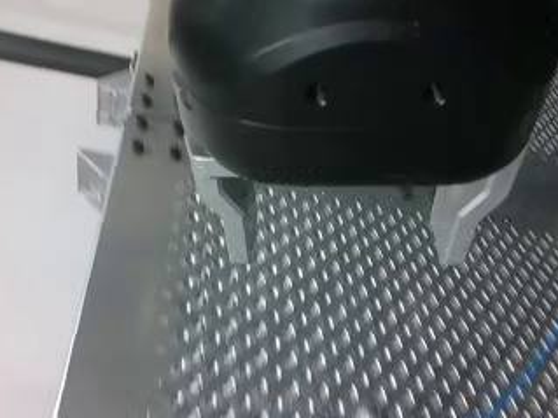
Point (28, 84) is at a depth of 51.9 centimeters.
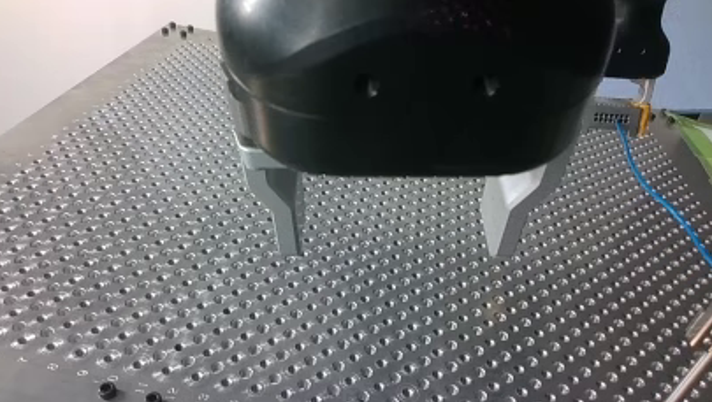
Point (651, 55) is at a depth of 22.9 centimeters.
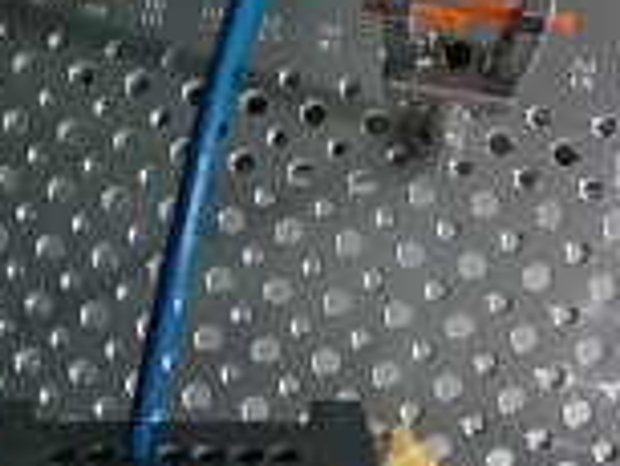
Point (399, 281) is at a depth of 40.3 centimeters.
